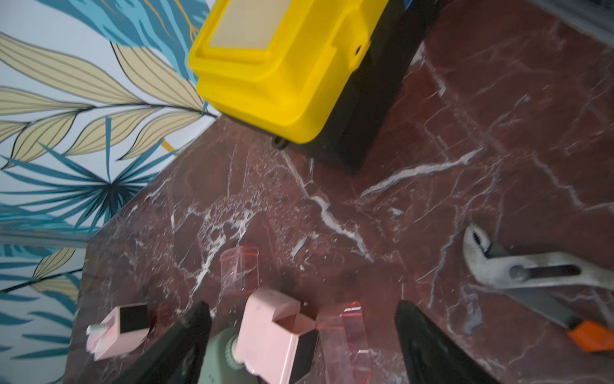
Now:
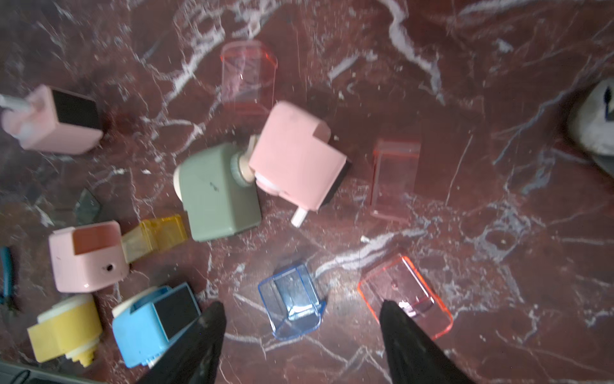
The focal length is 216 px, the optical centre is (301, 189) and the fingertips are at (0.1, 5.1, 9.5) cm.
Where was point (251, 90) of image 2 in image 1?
[242, 276]
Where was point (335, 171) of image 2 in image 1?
[292, 349]
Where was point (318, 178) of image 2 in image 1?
[281, 358]
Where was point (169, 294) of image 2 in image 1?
out of view
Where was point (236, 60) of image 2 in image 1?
[228, 261]
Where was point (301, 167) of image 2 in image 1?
[268, 350]
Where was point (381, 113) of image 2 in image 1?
[332, 276]
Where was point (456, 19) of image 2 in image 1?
[359, 200]
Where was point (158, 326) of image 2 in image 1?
out of view
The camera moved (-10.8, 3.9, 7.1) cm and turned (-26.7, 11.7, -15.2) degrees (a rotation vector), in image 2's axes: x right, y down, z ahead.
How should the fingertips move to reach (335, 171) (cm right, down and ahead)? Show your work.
Match in image 1: (292, 349)
Lens distortion: small
With the camera's turn undone = (292, 349) rotated by (26.7, -11.7, 15.2) degrees = (229, 219)
Disparity in x = 229 − 335 = -106 px
Pixels from centre = 229 − 301 = -72 px
Depth = (focal length × move right − pixels from centre × move ahead) ÷ disparity = (216 × (-10.8) − (-72) × 7.1) ÷ (-106) = (-2332.8 − (-511.2)) ÷ (-106) = -1821.6 ÷ (-106) = 17.2 cm
Right of the camera = (x − centre x) × depth ÷ focal length = (335 − 301) × 17.2 ÷ 216 = 2.7 cm
Down from the camera = (y − centre y) × depth ÷ focal length = (171 − 189) × 17.2 ÷ 216 = -1.4 cm
From the fingertips = (right, down, depth) − fingertips = (2.7, -1.4, 17.2) − (0.1, 5.1, 9.5) = (2.6, -6.5, 7.7) cm
Is that point where the fingertips would close? no
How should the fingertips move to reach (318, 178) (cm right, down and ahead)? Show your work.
Match in image 1: (281, 358)
Lens distortion: small
With the camera's turn undone = (281, 358) rotated by (26.7, -11.7, 15.2) degrees = (218, 223)
Disparity in x = 218 − 318 = -100 px
Pixels from centre = 218 − 301 = -83 px
Depth = (focal length × move right − pixels from centre × move ahead) ÷ disparity = (216 × (-10.8) − (-83) × 7.1) ÷ (-100) = (-2332.8 − (-589.3)) ÷ (-100) = -1743.5 ÷ (-100) = 17.4 cm
Right of the camera = (x − centre x) × depth ÷ focal length = (318 − 301) × 17.4 ÷ 216 = 1.4 cm
Down from the camera = (y − centre y) × depth ÷ focal length = (178 − 189) × 17.4 ÷ 216 = -0.9 cm
From the fingertips = (right, down, depth) − fingertips = (1.4, -0.9, 17.4) − (0.1, 5.1, 9.5) = (1.3, -6.0, 7.9) cm
Is that point where the fingertips would close? no
